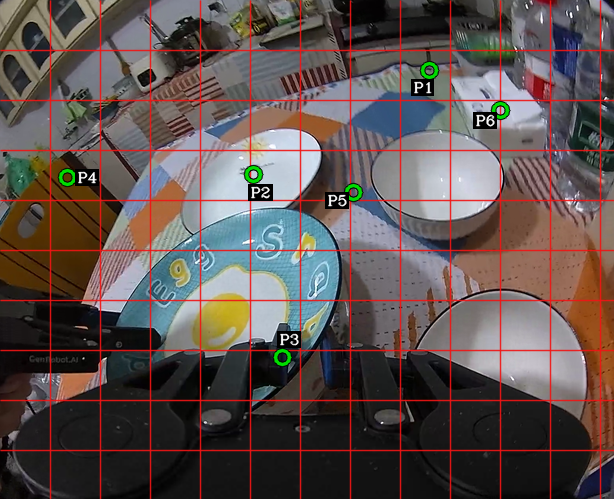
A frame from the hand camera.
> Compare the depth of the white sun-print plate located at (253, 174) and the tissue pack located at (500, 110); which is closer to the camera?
The closer one is the tissue pack.
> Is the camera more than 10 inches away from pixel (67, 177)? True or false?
True.
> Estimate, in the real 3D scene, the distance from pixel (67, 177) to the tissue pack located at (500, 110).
Straight line: 34.7 inches.
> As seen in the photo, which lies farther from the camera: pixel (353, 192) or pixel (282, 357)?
Pixel (353, 192) is further away.
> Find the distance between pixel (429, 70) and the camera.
The camera is 18.3 inches from pixel (429, 70).
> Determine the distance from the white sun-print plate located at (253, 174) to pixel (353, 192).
Roughly 6.3 inches.
